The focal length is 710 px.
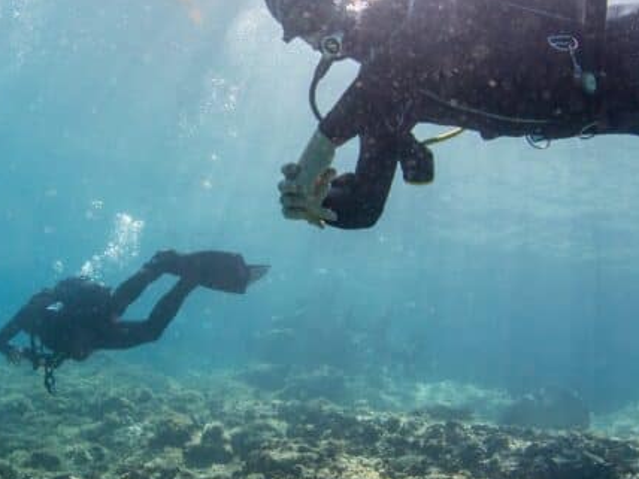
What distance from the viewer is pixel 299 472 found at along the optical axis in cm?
760

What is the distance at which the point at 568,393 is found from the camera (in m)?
27.3

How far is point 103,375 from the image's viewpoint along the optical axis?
2144cm

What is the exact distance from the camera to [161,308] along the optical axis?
975 cm

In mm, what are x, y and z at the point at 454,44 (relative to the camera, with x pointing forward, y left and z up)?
(3890, -653, 1009)

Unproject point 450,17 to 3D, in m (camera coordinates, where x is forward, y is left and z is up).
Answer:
(3.78, -0.61, 1.12)

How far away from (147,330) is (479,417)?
51.0 feet

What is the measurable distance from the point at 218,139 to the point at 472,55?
138ft

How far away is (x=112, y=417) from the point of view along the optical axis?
13.6 m

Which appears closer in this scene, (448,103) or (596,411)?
(448,103)

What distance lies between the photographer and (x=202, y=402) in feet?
57.6

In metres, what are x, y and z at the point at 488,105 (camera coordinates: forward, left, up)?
(4.13, -0.87, 0.73)

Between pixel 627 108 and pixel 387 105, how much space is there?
1.55 meters

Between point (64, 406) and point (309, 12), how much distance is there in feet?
44.9

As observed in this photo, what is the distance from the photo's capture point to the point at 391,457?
899 cm

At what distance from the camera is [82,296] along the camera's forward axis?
9728 millimetres

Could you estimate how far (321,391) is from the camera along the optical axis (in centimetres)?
2302

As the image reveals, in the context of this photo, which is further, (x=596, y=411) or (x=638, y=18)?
(x=596, y=411)

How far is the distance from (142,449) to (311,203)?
30.6ft

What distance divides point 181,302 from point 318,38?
21.8ft
